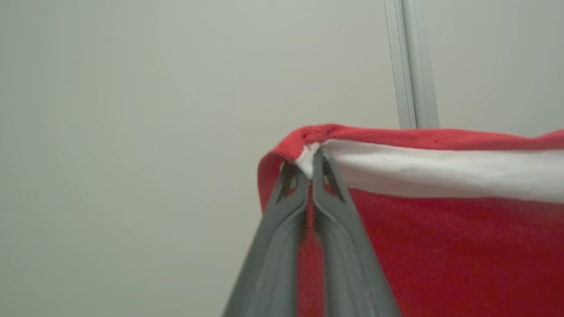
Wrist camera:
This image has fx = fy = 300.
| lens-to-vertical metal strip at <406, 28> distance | 0.497 m |
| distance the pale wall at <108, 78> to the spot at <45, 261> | 0.304 m |
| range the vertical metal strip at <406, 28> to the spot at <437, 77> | 0.104 m |
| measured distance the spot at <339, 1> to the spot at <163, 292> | 0.561 m |
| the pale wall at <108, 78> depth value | 0.515 m |
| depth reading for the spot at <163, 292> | 0.502 m |
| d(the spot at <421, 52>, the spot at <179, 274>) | 0.547 m |
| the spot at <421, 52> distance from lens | 0.493 m |
